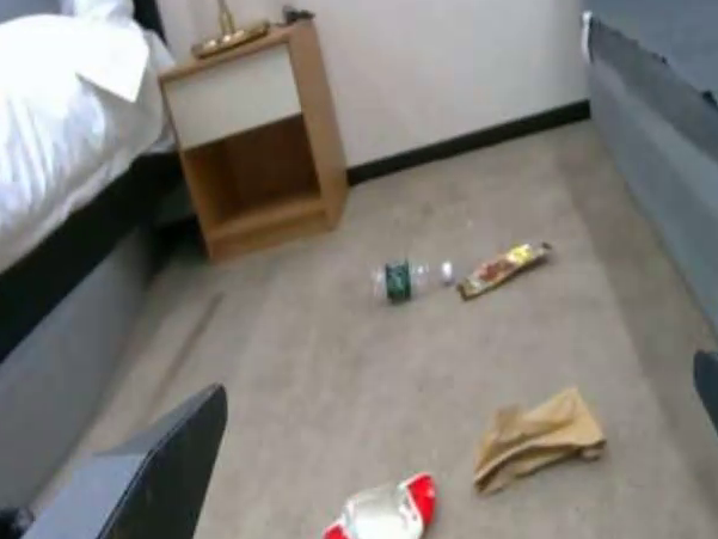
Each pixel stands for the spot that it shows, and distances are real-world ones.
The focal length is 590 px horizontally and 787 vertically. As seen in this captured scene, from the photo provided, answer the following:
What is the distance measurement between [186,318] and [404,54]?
920mm

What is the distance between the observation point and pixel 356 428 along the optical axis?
100.7 centimetres

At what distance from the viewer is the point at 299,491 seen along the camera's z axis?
0.927 meters

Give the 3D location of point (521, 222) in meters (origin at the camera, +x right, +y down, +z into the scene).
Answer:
(0.406, -0.087, 1.449)

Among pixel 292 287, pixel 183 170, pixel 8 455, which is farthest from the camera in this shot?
pixel 183 170

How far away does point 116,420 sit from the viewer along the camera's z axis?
4.242 feet

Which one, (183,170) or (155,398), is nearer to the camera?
(155,398)

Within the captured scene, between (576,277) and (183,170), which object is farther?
(183,170)

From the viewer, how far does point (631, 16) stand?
1.262 metres

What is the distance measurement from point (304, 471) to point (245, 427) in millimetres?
198

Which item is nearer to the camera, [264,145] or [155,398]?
[155,398]

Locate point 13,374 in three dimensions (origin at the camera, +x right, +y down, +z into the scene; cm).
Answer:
(-63.5, 14.8, 114.1)

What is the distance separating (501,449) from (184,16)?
1.629 metres

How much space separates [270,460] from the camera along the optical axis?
1012mm

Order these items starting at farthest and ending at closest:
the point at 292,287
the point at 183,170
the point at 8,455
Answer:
1. the point at 183,170
2. the point at 292,287
3. the point at 8,455

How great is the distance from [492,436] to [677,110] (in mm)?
476

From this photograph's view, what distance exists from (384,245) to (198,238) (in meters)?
0.816

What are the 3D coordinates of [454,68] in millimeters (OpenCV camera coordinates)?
(312, -485, 1917)

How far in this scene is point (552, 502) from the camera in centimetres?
74.5

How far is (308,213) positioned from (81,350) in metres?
0.694

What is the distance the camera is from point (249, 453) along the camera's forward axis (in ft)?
3.449

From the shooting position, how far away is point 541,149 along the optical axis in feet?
5.894

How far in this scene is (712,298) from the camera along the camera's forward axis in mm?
855
